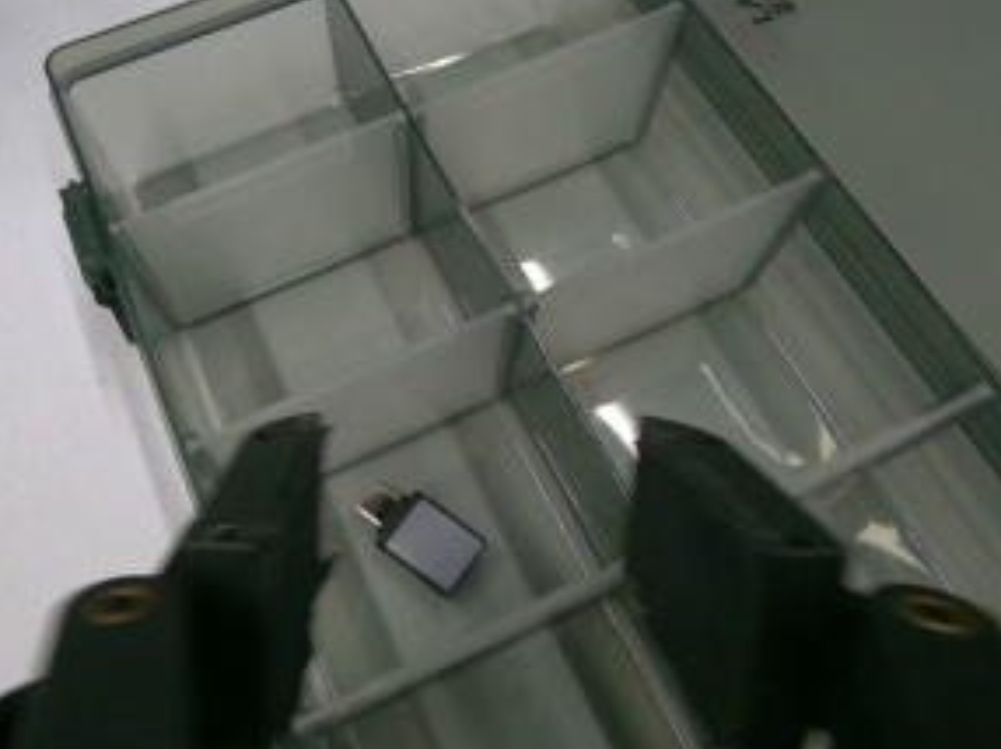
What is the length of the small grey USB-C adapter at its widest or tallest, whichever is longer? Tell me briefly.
Roughly 1.1 inches at its longest.
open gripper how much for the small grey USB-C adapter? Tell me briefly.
0.5 inches, roughly.
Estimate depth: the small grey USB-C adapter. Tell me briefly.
Roughly 6.2 inches from the viewpoint.
